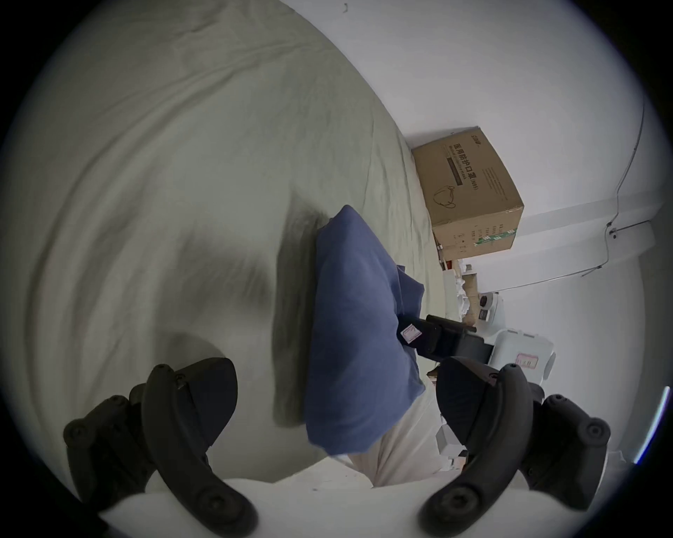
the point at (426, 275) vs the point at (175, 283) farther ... The point at (426, 275).
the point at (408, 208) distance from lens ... 50.9cm.
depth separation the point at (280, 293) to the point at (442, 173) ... 77.3cm.
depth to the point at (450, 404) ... 6.9cm.
